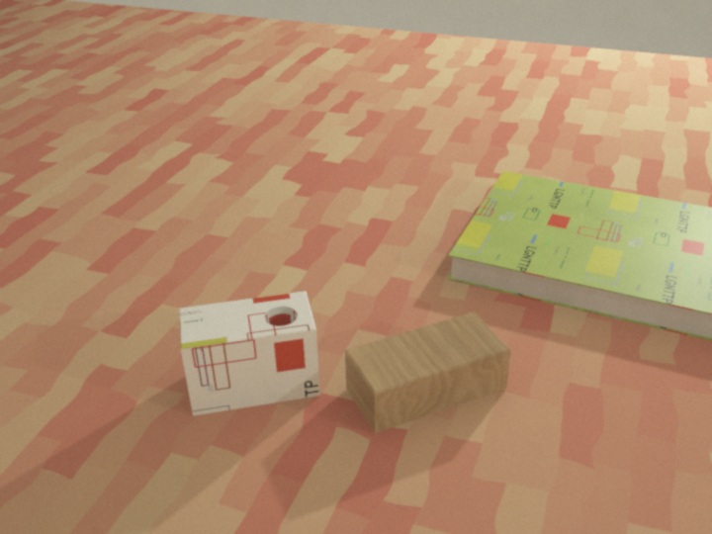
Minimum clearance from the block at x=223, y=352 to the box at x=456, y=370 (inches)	0.6
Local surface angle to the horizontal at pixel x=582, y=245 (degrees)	0
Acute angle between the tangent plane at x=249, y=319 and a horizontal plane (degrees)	0
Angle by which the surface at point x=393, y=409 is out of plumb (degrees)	0
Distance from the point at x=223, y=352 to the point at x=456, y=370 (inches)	4.5
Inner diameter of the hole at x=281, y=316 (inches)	0.7
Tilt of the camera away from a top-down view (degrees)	56
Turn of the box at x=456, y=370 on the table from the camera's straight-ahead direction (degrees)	67
